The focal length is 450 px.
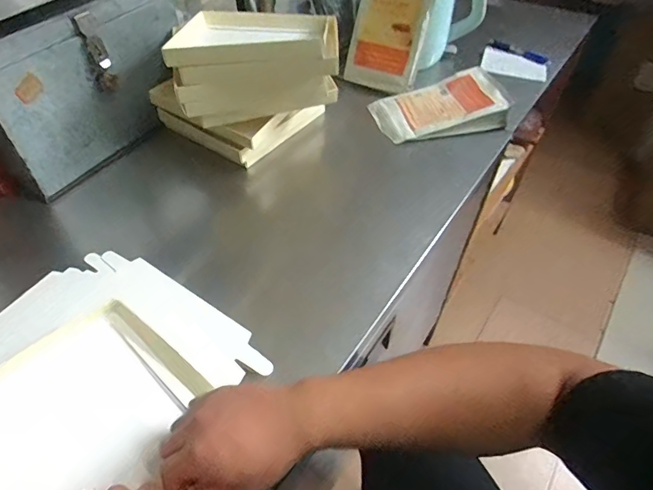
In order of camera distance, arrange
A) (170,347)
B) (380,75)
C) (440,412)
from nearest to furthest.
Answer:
(440,412)
(170,347)
(380,75)

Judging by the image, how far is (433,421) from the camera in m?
0.398

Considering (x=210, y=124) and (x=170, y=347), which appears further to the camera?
(x=210, y=124)

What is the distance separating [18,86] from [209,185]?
34.7 cm

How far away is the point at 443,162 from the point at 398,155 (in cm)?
7.6

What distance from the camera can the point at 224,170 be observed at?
823 mm

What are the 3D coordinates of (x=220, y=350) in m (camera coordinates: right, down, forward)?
(-0.124, 0.123, 0.512)

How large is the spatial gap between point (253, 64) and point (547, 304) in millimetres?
1600

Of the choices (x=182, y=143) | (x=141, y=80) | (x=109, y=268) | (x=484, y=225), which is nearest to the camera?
(x=109, y=268)

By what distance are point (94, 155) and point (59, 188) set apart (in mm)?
81

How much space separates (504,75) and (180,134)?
0.684m

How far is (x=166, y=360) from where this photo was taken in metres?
0.489

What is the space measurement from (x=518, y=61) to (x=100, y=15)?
2.706ft

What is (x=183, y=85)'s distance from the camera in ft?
2.072

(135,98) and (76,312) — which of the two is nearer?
(76,312)

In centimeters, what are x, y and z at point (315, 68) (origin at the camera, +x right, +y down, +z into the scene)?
(-1.7, -24.8, 62.9)

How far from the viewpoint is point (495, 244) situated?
170.5 cm

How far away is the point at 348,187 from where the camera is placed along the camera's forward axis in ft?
2.811

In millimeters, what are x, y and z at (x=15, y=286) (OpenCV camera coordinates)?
(-539, 72, 729)

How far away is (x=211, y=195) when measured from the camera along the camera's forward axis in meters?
0.856

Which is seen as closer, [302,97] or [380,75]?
[302,97]

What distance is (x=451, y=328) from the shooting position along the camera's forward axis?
179.0cm

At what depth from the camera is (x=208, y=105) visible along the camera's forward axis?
66.1 cm
